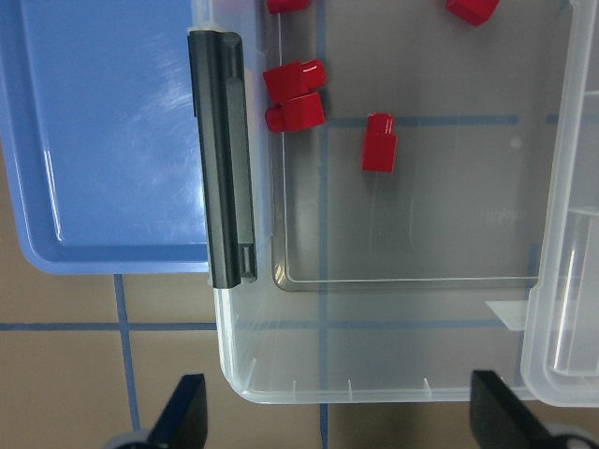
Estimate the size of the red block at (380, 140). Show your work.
Real span: about 5.7 cm
Edges: (377, 171), (383, 114)
Span in pixels = sqrt((383 - 377)^2 + (171 - 114)^2) = 57 px
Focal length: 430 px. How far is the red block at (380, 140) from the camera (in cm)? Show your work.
Distance from the camera = focal length * real span / span in pixels = 430 * 5.7 / 57 = 43.0 cm
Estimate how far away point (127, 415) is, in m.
0.552
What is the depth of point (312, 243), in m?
0.491
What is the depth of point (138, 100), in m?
0.456
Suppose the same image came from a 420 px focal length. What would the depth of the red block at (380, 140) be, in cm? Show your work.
Distance from the camera = focal length * real span / span in pixels = 420 * 5.7 / 57 = 42.0 cm
